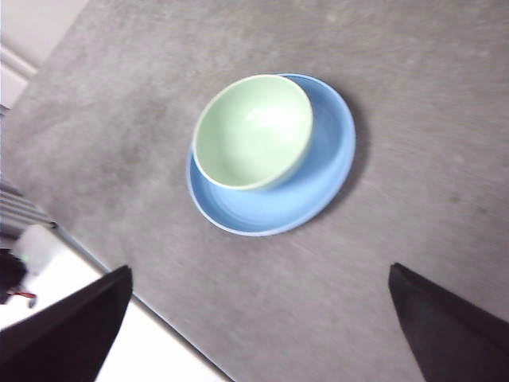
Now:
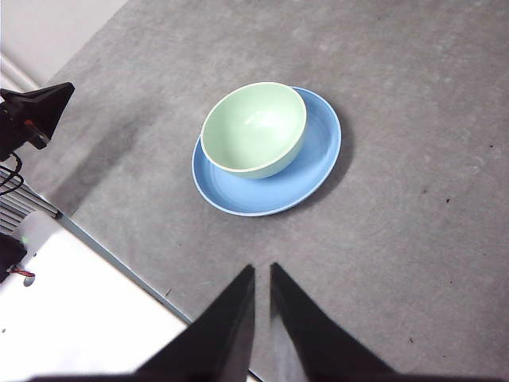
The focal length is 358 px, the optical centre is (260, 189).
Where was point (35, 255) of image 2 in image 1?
[36, 274]
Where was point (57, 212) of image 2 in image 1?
[53, 223]
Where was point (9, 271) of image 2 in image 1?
[10, 293]
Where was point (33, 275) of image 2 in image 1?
[35, 296]
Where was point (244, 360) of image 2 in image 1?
on the gripper
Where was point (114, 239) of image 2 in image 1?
[114, 256]
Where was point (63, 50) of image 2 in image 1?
[56, 28]
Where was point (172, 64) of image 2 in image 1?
[161, 48]
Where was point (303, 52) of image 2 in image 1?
[307, 26]
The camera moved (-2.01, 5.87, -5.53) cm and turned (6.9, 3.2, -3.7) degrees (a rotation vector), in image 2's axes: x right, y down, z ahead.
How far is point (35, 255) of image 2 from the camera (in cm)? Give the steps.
Match in image 1: (36, 274)
Lens distortion: small
Without the rotation = (36, 274) rotated by (-6.9, -3.2, 3.7) degrees = (-9, 309)
Disparity in y = 309 - 255 = 54 px
Pixels from centre = 309 - 189 = 120 px
Depth = (focal length × move down - pixels from centre × move ahead) / disparity = (358 × 5.87 - 120 × (-5.53)) / 54 = (2101.46 - (-663.6)) / 54 = 2765.06 / 54 = 51.2 cm
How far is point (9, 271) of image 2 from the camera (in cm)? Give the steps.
Match in image 1: (10, 293)
Lens distortion: small
Without the rotation = (10, 293) rotated by (-6.9, -3.2, 3.7) degrees = (-41, 329)
Disparity in y = 329 - 271 = 58 px
Pixels from centre = 329 - 189 = 140 px
Depth = (focal length × move down - pixels from centre × move ahead) / disparity = (358 × 5.87 - 140 × (-5.53)) / 58 = (2101.46 - (-774.2)) / 58 = 2875.66 / 58 = 49.6 cm
